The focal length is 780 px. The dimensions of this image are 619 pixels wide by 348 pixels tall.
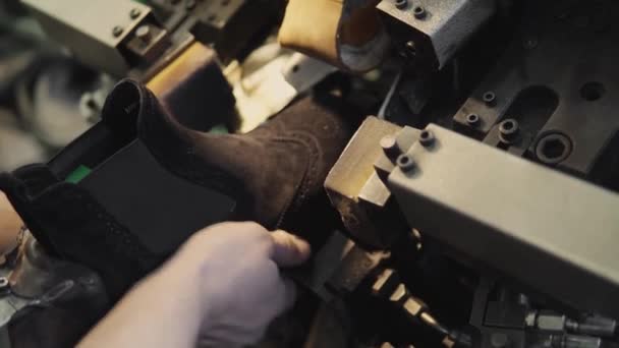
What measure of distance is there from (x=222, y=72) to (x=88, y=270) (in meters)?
0.41

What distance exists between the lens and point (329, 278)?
0.99m

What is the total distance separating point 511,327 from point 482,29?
0.35m

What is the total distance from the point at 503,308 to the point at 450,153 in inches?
9.1

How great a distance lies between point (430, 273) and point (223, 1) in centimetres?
53

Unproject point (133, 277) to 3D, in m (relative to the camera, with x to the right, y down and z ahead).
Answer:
(-0.19, 0.11, 0.83)

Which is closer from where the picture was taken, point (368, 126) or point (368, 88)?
point (368, 126)

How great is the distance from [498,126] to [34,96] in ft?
4.24

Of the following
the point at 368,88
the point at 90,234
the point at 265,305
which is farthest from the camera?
the point at 368,88

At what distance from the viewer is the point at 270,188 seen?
968 mm

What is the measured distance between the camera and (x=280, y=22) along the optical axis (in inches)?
48.8

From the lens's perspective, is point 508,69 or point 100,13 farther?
point 100,13

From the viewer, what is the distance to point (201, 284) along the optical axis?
81 cm

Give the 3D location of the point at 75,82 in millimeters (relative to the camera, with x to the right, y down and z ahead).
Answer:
(-534, -208, 1786)

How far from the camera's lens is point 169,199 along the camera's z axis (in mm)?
871

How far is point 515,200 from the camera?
683 mm

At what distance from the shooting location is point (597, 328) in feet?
2.72

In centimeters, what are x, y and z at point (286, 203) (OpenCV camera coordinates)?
(-3, 4, 98)

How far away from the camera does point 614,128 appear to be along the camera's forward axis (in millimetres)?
797

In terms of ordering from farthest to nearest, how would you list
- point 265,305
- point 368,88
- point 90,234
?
1. point 368,88
2. point 265,305
3. point 90,234

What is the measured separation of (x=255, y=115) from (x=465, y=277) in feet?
1.30

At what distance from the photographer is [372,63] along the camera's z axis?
0.98m

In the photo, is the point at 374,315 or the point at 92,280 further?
the point at 374,315
